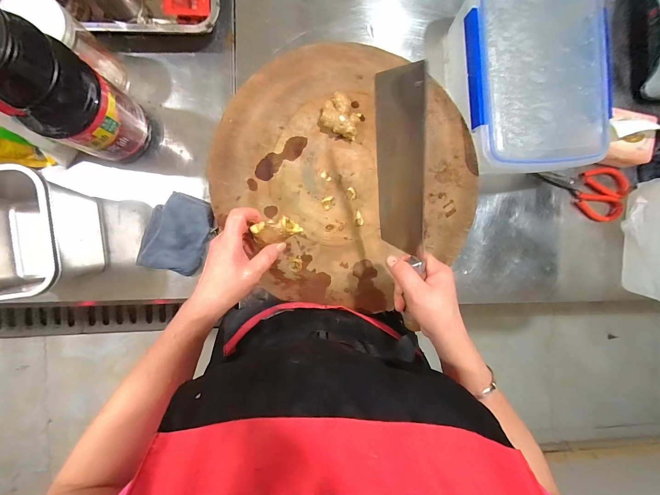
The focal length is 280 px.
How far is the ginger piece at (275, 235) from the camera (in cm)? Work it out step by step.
Edges: (253, 243), (302, 228)
Actual size ≈ 6.5 cm
Size in pixels = √((302 − 253)² + (243 − 228)²) = 51 px
Distance from the camera = focal length × actual size ÷ size in pixels = 280 × 6.5 ÷ 51 = 35.7 cm
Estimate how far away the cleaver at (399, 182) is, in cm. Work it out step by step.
Edges: (418, 60), (417, 272)
Actual size ≈ 26.1 cm
Size in pixels = √((418 − 417)² + (272 − 60)²) = 212 px
Distance from the camera = focal length × actual size ÷ size in pixels = 280 × 26.1 ÷ 212 = 34.5 cm
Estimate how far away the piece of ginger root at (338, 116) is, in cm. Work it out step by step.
Edges: (322, 105), (362, 121)
Actual size ≈ 6.8 cm
Size in pixels = √((362 − 322)² + (121 − 105)²) = 43 px
Distance from the camera = focal length × actual size ÷ size in pixels = 280 × 6.8 ÷ 43 = 44.3 cm
